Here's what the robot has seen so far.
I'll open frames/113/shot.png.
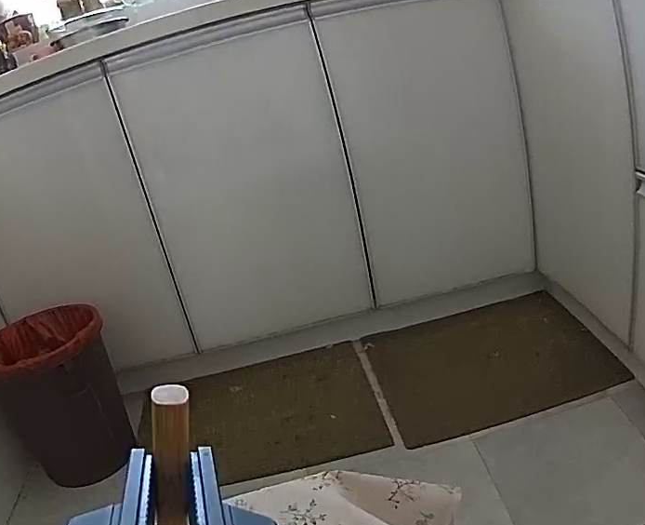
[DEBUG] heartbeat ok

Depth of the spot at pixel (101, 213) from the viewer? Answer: Approximately 42.5 inches.
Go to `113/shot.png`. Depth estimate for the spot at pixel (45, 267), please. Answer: Approximately 43.2 inches.
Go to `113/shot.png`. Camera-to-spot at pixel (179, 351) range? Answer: Approximately 48.2 inches.
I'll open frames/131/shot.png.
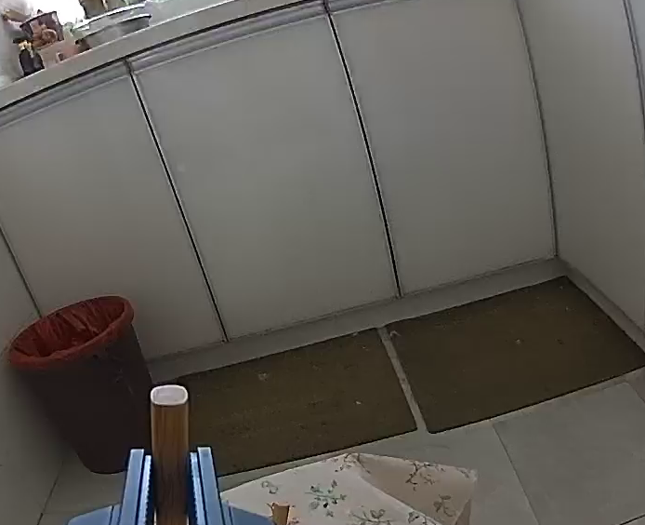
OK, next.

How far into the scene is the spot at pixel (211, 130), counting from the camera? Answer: Approximately 43.1 inches.
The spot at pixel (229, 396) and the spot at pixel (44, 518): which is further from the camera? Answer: The spot at pixel (229, 396).
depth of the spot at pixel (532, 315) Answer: Approximately 48.8 inches.
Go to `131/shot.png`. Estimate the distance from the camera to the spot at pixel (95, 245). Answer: Approximately 45.2 inches.
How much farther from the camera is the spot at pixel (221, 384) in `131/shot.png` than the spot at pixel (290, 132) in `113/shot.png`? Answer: 6.9 inches.
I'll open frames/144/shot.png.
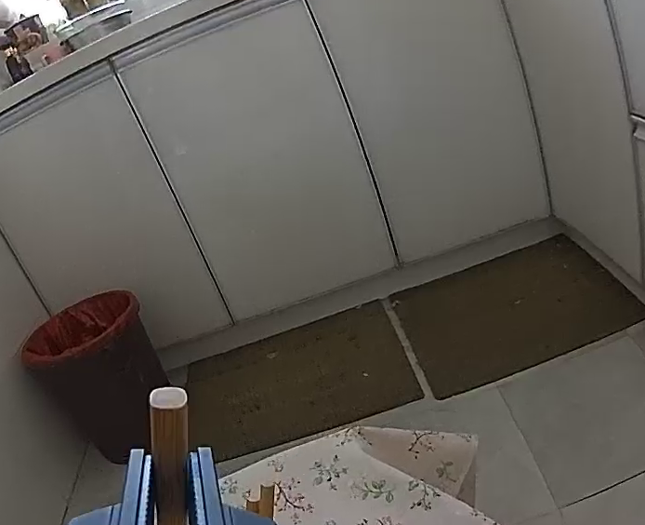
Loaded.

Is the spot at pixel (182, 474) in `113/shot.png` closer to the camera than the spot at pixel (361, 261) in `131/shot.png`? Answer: Yes.
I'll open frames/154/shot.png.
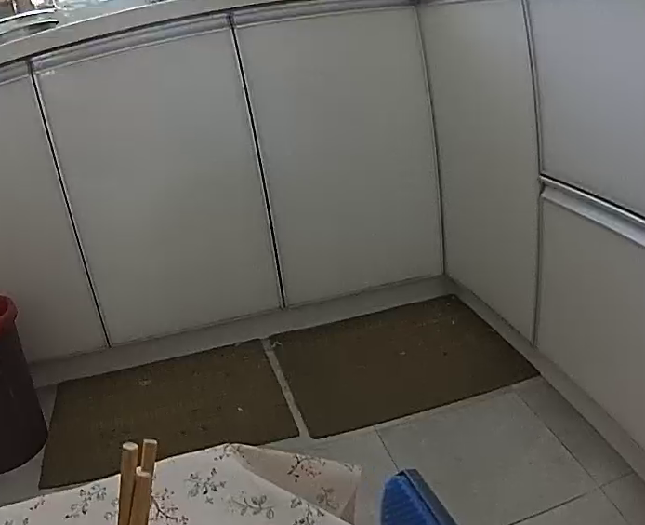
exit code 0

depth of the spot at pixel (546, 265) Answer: Approximately 37.5 inches.
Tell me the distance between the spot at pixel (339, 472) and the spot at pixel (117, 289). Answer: Approximately 28.8 inches.
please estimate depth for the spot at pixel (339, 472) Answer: Approximately 24.8 inches.
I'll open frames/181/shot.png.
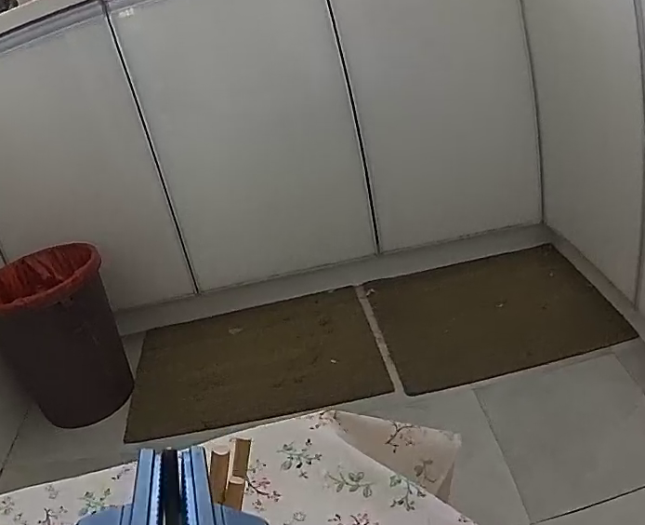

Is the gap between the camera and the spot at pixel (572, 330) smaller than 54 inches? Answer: Yes.
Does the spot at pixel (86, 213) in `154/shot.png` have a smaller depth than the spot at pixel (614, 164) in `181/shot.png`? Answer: No.
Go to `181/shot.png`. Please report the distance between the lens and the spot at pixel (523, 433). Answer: Approximately 33.1 inches.
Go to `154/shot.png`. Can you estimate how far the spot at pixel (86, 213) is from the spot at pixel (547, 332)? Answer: Approximately 36.3 inches.
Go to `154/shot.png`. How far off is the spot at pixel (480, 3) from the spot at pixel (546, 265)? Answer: Approximately 18.2 inches.
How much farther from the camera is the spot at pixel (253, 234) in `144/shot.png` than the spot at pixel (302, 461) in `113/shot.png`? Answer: 9.8 inches.
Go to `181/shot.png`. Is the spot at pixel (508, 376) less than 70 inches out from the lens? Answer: Yes.
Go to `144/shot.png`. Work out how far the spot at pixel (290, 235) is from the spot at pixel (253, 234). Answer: Approximately 3.2 inches.
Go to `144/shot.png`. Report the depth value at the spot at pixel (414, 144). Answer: Approximately 46.8 inches.
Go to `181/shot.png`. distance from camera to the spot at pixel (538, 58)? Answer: Approximately 42.0 inches.
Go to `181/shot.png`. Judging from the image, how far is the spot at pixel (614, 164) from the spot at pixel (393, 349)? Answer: Approximately 21.4 inches.
